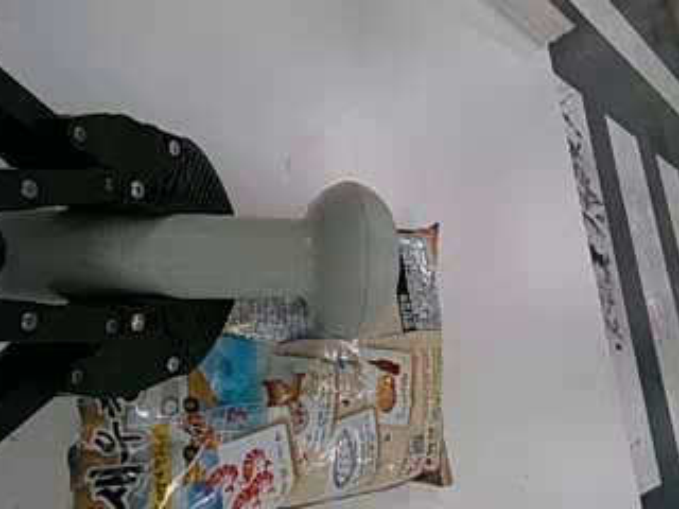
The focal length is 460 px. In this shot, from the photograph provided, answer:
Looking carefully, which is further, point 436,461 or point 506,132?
point 506,132

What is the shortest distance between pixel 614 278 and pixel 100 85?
2739mm

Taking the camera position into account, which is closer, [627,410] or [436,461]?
[436,461]

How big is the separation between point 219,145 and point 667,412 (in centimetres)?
304.1

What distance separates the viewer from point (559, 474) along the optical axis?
16.07 inches

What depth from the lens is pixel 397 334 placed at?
0.270 m

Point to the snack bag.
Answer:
[342,425]

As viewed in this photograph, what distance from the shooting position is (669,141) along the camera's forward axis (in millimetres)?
3919

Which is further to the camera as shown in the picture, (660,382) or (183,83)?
(660,382)

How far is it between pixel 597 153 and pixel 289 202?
9.733ft

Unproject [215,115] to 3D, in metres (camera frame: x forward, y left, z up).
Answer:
(0.291, 0.076, 0.086)

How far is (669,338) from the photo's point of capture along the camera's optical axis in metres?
2.738

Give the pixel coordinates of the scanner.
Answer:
(353,261)

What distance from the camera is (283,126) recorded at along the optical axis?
12.65 inches

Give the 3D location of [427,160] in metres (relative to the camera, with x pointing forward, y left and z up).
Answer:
(0.408, -0.079, 0.085)

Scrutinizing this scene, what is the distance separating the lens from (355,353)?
0.817ft

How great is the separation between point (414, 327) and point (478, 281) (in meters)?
0.154

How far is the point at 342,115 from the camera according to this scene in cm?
35.8

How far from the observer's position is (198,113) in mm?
285
